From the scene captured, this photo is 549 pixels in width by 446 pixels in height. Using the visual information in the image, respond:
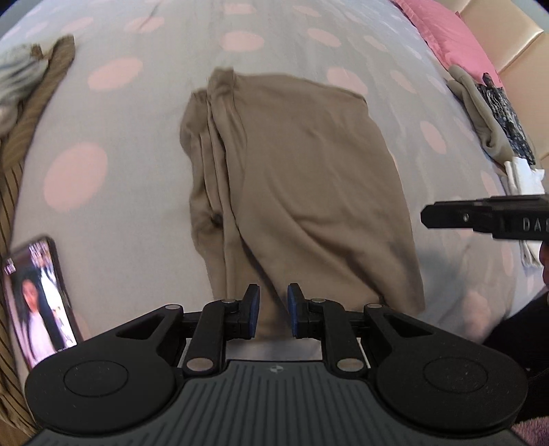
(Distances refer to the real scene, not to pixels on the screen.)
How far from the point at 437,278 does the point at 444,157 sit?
0.732 feet

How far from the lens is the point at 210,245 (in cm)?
20.5

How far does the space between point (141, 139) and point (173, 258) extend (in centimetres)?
12.5

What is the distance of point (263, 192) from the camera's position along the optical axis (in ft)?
0.698

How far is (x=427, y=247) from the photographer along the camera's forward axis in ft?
0.891

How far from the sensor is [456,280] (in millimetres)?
272

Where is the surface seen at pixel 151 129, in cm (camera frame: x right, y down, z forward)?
(-12.7, -10.1, 22.3)

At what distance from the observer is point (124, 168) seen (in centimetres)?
20.3

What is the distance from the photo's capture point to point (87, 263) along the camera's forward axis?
17.0cm

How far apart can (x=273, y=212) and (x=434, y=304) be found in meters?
0.216

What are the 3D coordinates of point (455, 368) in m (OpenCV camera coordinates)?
(0.049, 0.038, 0.050)

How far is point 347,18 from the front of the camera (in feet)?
1.608

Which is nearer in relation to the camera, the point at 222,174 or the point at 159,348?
the point at 159,348

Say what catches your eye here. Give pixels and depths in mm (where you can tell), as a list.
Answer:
- tan garment [294,178]: 229 mm
- pink pillow [450,34]
- phone [37,302]

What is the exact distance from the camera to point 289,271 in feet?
0.641

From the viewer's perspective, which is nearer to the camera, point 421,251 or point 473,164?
point 421,251

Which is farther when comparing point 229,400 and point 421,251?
point 421,251

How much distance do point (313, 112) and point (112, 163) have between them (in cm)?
21.7
